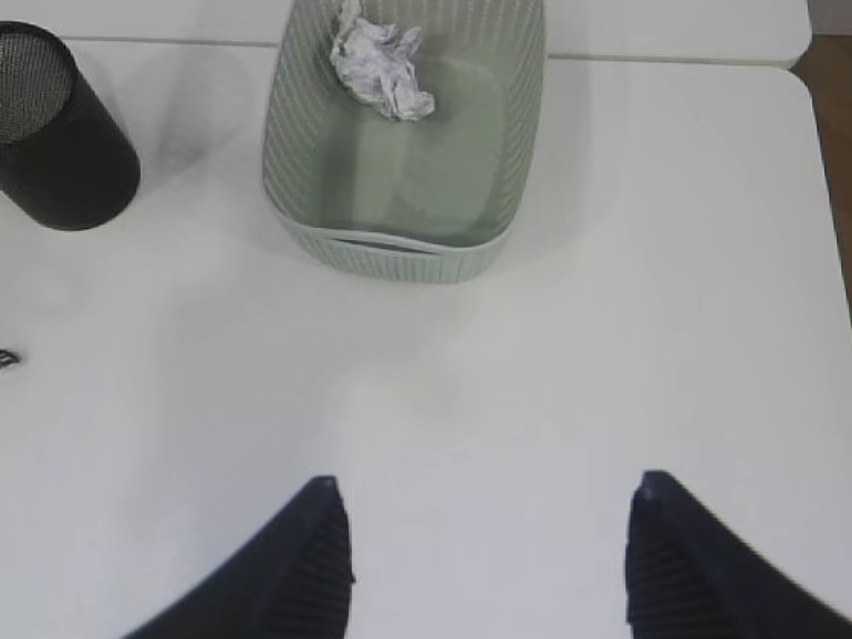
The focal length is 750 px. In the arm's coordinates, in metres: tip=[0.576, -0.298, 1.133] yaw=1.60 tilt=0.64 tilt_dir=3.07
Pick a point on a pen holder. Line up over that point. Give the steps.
Pen holder: at (54, 130)
Where the gripper would land: (436, 496)
Gap right in the image ≈ -0.208 m
Gap up in the image ≈ 0.197 m
Image right, in the arm's axes = (cos(yaw), sin(yaw)) = (cos(1.60), sin(1.60)) = (-0.029, 1.000)
Image up, in the arm's axes = (-sin(yaw), cos(yaw)) = (-1.000, -0.029)
Move = gap right × image right + gap up × image up = -0.208 × (-0.029, 1.000) + 0.197 × (-1.000, -0.029) = (-0.191, -0.214) m
New position = tip + move = (0.576, -0.298) + (-0.191, -0.214) = (0.385, -0.512) m
Length of the move = √((-0.191)² + (-0.214)²) = 0.287 m
Already lined up (within 0.02 m)? 0.287 ≥ 0.02, so no
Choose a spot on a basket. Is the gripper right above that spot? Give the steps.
Basket: at (406, 185)
Where the gripper would land: (436, 496)
Gap right in the image ≈ -0.021 m
Gap up in the image ≈ 0.213 m
Image right, in the arm's axes = (cos(yaw), sin(yaw)) = (cos(1.60), sin(1.60)) = (-0.029, 1.000)
Image up, in the arm's axes = (-sin(yaw), cos(yaw)) = (-1.000, -0.029)
Move = gap right × image right + gap up × image up = -0.021 × (-0.029, 1.000) + 0.213 × (-1.000, -0.029) = (-0.212, -0.027) m
New position = tip + move = (0.576, -0.298) + (-0.212, -0.027) = (0.364, -0.325) m
Length of the move = √((-0.212)² + (-0.027)²) = 0.214 m
Lined up (within 0.02 m)? 0.214 ≥ 0.02, so no
